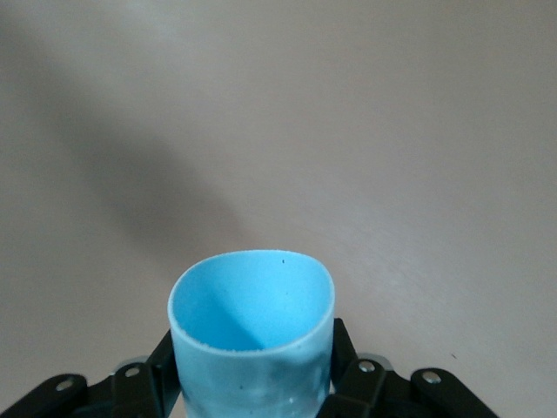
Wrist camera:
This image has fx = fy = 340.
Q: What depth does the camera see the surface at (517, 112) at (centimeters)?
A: 35.2 cm, roughly.
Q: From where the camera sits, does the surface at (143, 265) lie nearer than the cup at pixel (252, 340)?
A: No
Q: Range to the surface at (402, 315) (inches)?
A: Close to 14.2 in.
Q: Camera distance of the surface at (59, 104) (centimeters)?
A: Around 33.6 cm.
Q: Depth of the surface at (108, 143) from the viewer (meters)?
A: The camera is 0.340 m from the surface at (108, 143).
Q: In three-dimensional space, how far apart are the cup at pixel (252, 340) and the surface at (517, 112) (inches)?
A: Approximately 14.1 in.
